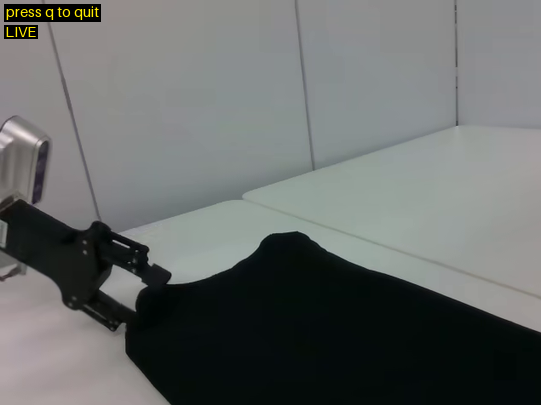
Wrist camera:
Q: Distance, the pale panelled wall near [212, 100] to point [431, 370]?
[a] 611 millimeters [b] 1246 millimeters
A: a
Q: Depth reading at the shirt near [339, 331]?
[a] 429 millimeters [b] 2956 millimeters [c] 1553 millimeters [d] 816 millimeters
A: a
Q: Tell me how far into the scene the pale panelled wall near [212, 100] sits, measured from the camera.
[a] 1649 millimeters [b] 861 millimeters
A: b
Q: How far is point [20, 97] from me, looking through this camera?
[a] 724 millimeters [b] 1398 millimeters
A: a
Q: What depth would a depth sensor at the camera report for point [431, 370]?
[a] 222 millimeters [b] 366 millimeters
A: b
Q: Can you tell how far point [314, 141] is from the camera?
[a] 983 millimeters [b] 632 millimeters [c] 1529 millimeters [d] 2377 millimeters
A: a
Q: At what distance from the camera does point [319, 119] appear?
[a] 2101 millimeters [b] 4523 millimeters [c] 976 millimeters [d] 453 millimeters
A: c
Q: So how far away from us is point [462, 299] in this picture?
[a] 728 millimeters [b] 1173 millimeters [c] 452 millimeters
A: c
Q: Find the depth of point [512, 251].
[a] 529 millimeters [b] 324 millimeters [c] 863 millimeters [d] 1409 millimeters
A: a
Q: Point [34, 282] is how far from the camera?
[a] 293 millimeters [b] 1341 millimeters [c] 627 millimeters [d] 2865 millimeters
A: c
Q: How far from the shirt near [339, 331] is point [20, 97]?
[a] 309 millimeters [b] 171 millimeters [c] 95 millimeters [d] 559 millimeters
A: d
